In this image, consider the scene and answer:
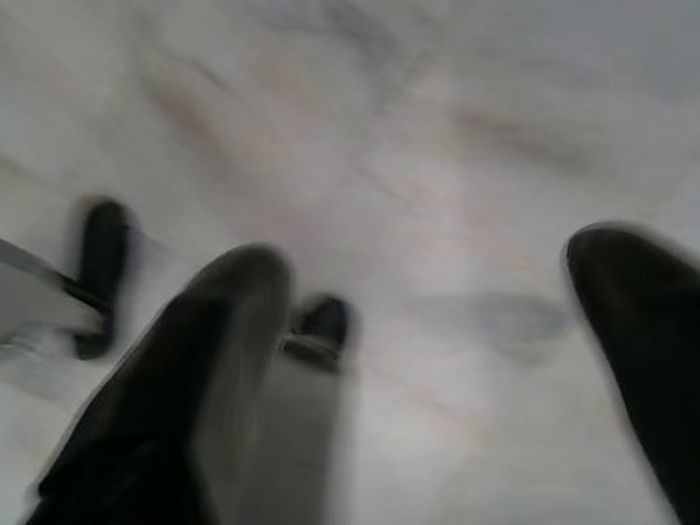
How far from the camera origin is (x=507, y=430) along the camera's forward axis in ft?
2.063

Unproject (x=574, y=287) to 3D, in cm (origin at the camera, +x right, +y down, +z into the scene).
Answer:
(4.2, 0.4, 9.9)

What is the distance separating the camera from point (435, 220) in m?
0.613

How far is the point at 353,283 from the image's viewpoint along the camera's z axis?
625mm

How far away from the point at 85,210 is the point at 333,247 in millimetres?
301

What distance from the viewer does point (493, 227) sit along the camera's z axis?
61.0 centimetres

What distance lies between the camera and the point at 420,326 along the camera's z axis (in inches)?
24.58

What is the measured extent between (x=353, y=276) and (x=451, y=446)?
0.756ft

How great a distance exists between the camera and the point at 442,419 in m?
0.633

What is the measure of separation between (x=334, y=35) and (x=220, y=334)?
23.48 inches

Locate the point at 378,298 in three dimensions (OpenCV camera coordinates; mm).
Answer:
(34, 41, 625)

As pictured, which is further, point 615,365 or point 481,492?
point 481,492

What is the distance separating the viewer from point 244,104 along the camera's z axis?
616 mm

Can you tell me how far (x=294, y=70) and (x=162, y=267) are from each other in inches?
10.95

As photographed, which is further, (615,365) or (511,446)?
(511,446)

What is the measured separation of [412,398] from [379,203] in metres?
0.231

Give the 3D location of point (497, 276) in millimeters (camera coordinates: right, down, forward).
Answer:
(170, 15, 614)

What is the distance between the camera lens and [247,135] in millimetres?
619

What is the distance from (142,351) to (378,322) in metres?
0.565

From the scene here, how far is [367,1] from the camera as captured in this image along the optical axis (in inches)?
23.46
